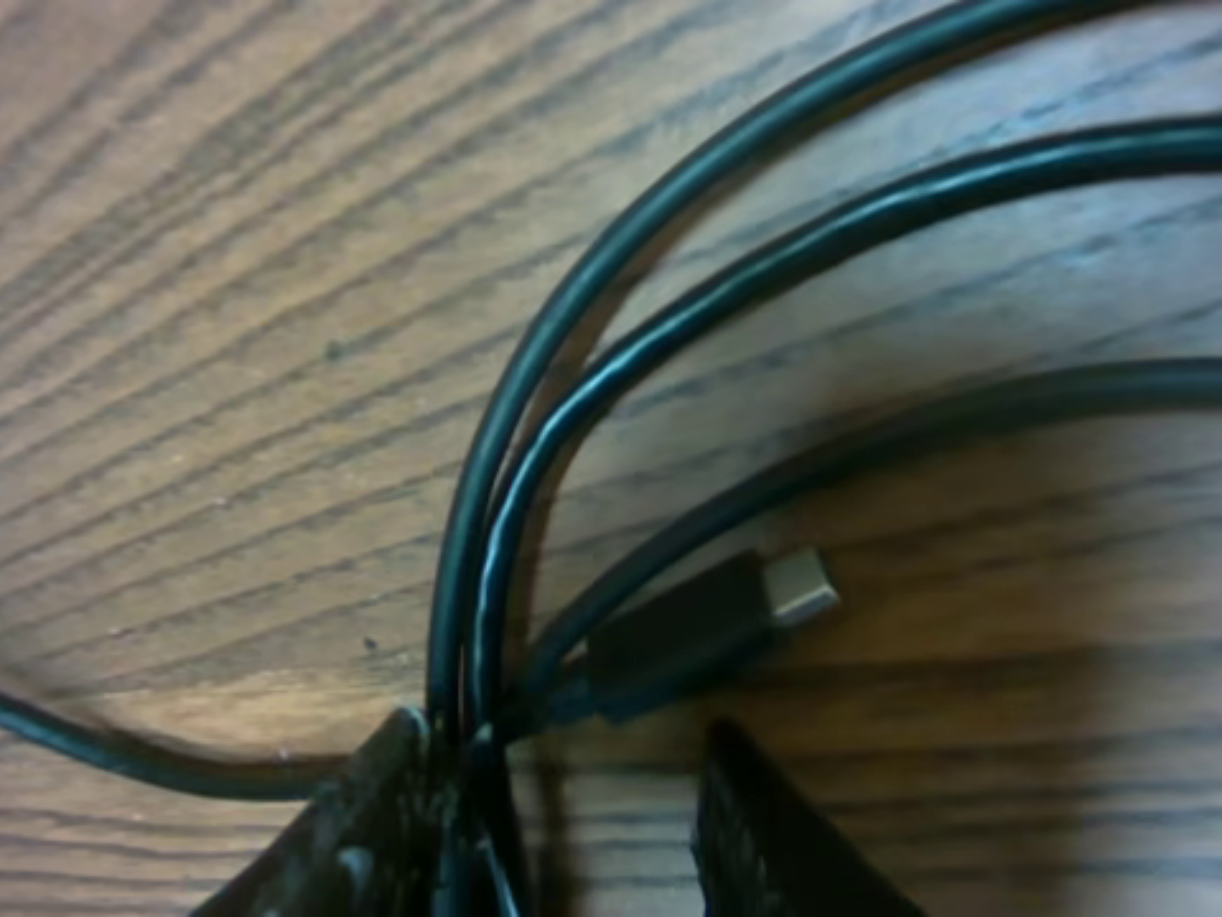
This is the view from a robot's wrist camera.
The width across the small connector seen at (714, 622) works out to 1 cm.
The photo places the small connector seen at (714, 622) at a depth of 9 cm.
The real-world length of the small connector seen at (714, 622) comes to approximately 3 cm.
